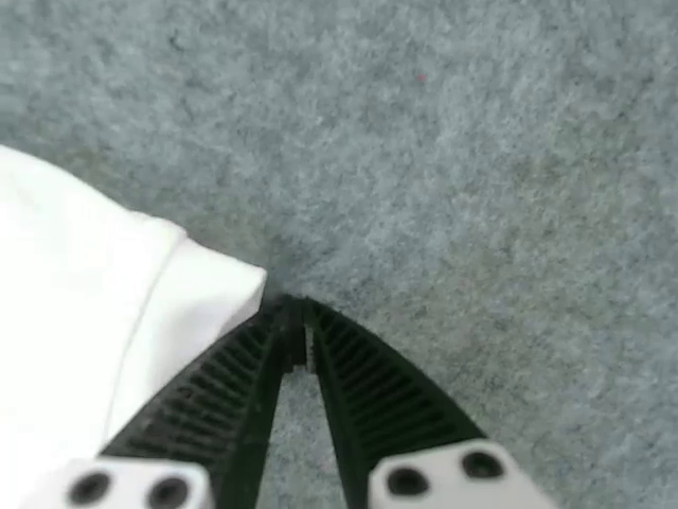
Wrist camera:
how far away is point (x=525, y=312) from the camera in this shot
That's 12.9 cm.
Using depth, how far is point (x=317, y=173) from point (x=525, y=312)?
I get 6.7 cm.
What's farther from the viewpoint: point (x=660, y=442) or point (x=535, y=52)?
It would be point (x=660, y=442).
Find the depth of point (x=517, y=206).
Approximately 12.1 cm.
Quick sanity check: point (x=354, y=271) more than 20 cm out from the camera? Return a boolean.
False
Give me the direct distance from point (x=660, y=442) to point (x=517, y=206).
roughly 8.9 cm
